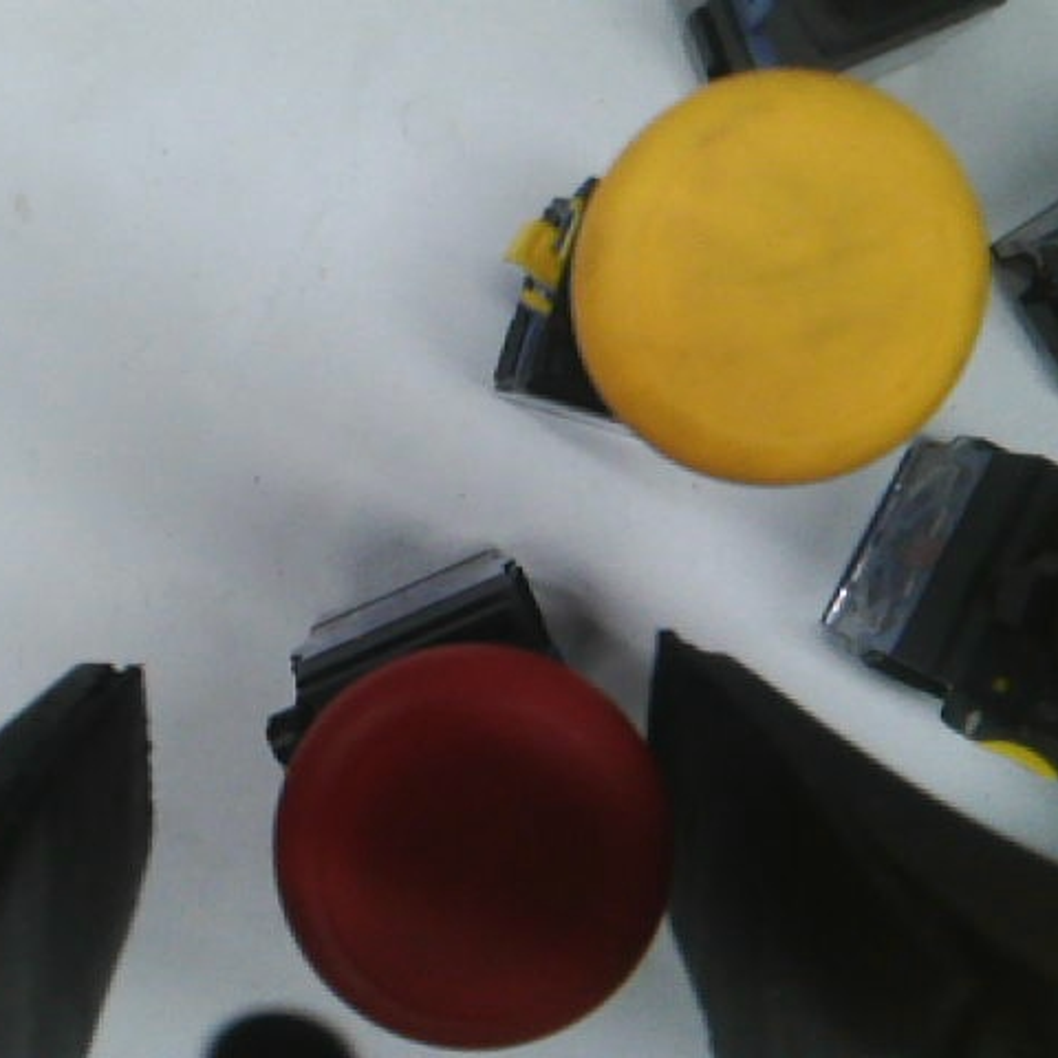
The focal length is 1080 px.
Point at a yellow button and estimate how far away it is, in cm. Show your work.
Pixel: (779, 276)
Edge pixels: (674, 460), (836, 76)
Apparent size = √((836 − 674)² + (460 − 76)²) = 417 px
True size ≈ 3.8 cm
Distance from the camera = focal length × true size ÷ apparent size = 1080 × 3.8 ÷ 417 = 9.8 cm
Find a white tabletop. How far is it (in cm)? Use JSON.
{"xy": [126, 397], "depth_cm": 17.7}
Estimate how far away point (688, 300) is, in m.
0.102
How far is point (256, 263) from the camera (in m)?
0.176
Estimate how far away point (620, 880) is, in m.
0.103
